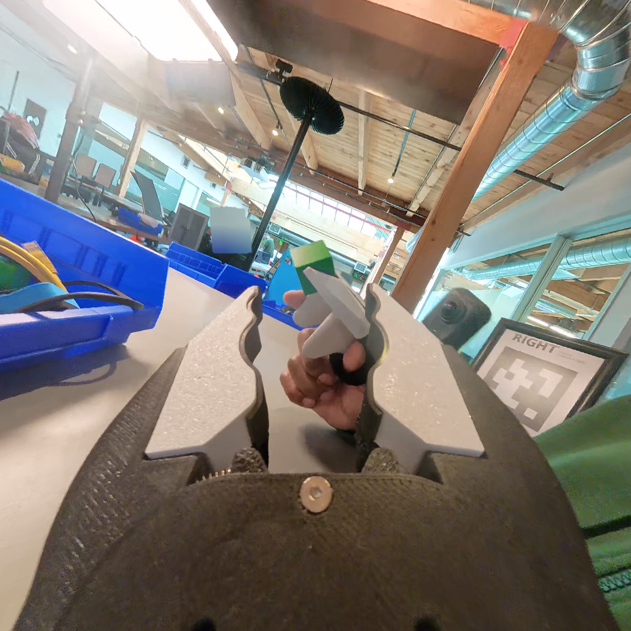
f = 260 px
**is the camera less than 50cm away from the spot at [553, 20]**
no

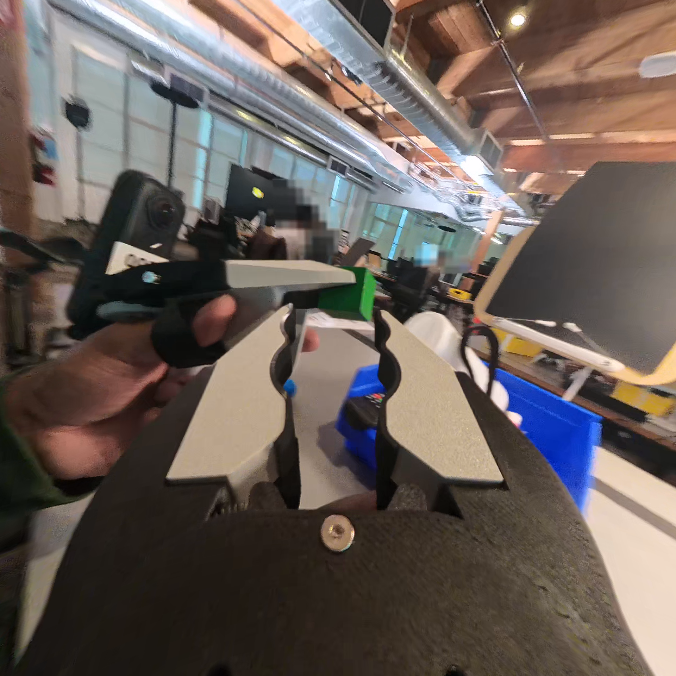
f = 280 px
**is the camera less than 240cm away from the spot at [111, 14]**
no

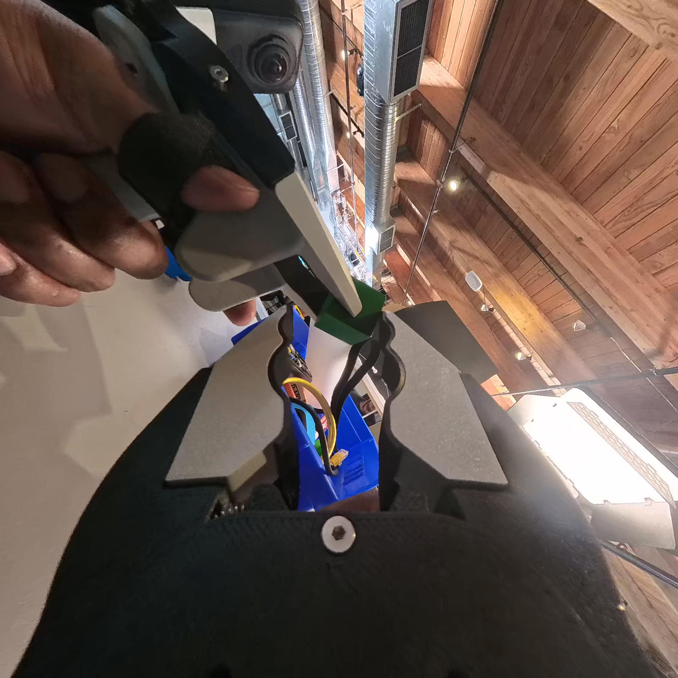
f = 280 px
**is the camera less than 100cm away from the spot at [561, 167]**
no

